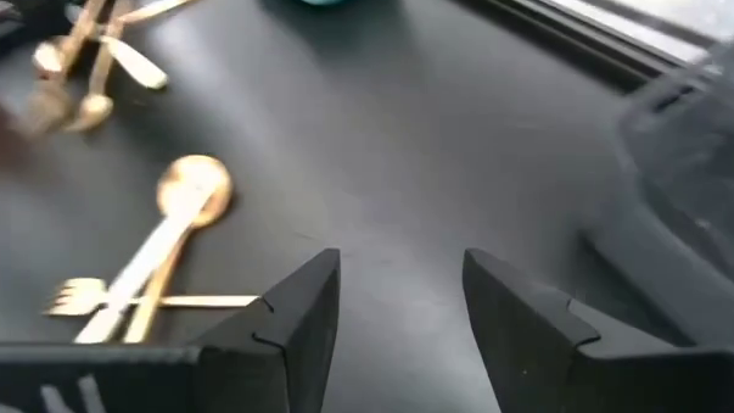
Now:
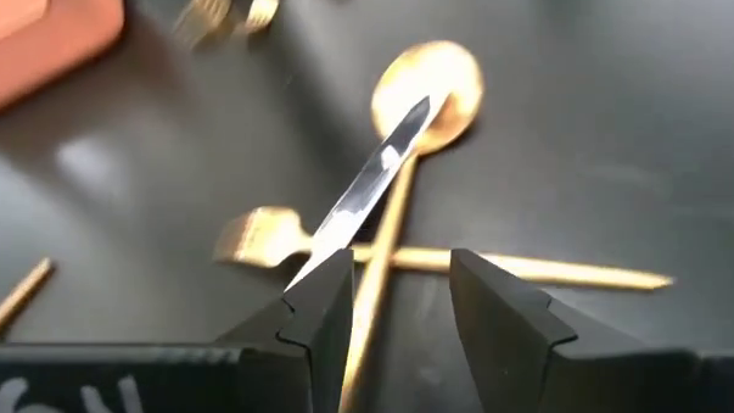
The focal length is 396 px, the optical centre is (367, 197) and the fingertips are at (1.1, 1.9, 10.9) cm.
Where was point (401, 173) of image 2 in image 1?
[178, 242]
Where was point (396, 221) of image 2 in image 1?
[167, 277]
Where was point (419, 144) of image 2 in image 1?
[193, 221]
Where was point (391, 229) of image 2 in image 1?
[162, 283]
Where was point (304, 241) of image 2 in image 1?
[104, 296]
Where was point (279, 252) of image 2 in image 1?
[85, 304]
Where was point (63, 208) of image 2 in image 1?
out of view
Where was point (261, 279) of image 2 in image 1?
[74, 324]
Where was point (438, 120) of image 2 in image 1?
[207, 205]
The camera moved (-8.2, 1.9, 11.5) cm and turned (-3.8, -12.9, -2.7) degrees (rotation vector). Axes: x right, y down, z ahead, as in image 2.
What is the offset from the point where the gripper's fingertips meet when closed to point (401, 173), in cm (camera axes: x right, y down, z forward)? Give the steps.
Same point in image 1: (178, 242)
Lens distortion: small
Without the rotation = (178, 242) rotated by (3.8, 12.9, 2.7) degrees = (278, 207)
Parallax in x = 278 - 401 = -123 px
Pixels from centre = 278 - 367 = -89 px
Depth = (focal length × move right - pixels from centre × move ahead) / parallax = (396 × (-8.2) - (-89) × 11.5) / (-123) = (-3247.2 - (-1023.5)) / (-123) = -2223.7 / (-123) = 18.1 cm
Right of the camera = (x - centre x) × depth / focal length = (401 - 367) × 18.1 / 396 = 1.6 cm
Down from the camera = (y - centre y) × depth / focal length = (173 - 197) × 18.1 / 396 = -1.1 cm
From the fingertips = (right, down, depth) - fingertips = (1.6, -1.1, 18.1) - (1.1, 1.9, 10.9) = (0.5, -3.0, 7.2) cm
Is that point where the fingertips would close? no
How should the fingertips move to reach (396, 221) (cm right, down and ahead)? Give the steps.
Same point in image 1: (167, 277)
Lens distortion: small
Without the rotation = (167, 277) rotated by (3.8, 12.9, 2.7) degrees = (268, 238)
Parallax in x = 268 - 396 = -128 px
Pixels from centre = 268 - 367 = -99 px
Depth = (focal length × move right - pixels from centre × move ahead) / parallax = (396 × (-8.2) - (-99) × 11.5) / (-128) = (-3247.2 - (-1138.5)) / (-128) = -2108.7 / (-128) = 16.5 cm
Right of the camera = (x - centre x) × depth / focal length = (396 - 367) × 16.5 / 396 = 1.2 cm
Down from the camera = (y - centre y) × depth / focal length = (221 - 197) × 16.5 / 396 = 1.0 cm
From the fingertips = (right, down, depth) - fingertips = (1.2, 1.0, 16.5) - (1.1, 1.9, 10.9) = (0.1, -0.9, 5.6) cm
Is that point where the fingertips would close? no
